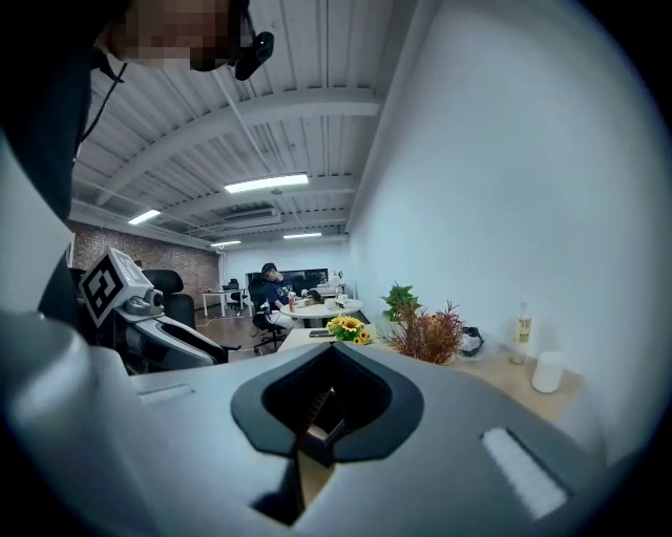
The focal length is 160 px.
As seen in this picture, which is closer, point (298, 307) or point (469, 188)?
point (469, 188)

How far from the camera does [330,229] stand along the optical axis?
4949 mm

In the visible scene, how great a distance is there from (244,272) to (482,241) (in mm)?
5836

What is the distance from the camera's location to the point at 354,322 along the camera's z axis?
0.673 meters

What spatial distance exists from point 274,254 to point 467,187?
16.807 feet

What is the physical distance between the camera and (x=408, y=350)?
384 millimetres

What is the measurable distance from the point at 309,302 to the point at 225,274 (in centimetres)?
465.1

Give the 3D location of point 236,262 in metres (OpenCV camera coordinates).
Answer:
(-3.424, -0.073, 4.979)

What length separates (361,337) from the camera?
23.77 inches

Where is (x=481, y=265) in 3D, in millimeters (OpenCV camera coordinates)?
(670, 5, 575)

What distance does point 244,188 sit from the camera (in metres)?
1.986

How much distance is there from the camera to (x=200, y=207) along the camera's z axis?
273.9cm

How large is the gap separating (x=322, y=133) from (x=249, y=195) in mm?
1839

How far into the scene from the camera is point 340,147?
6.857 ft

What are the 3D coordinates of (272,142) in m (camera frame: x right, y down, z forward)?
(-0.884, -1.729, 1.808)

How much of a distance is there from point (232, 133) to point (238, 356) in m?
3.198

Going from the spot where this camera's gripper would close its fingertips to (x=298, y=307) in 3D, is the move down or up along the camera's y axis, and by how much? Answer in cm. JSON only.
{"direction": "down", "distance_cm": 47.9}

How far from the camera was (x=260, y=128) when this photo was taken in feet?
4.985

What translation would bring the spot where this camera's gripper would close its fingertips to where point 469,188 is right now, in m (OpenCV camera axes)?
(0.666, -0.429, 0.485)

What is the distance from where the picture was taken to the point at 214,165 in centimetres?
195.7

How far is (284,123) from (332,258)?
12.506ft
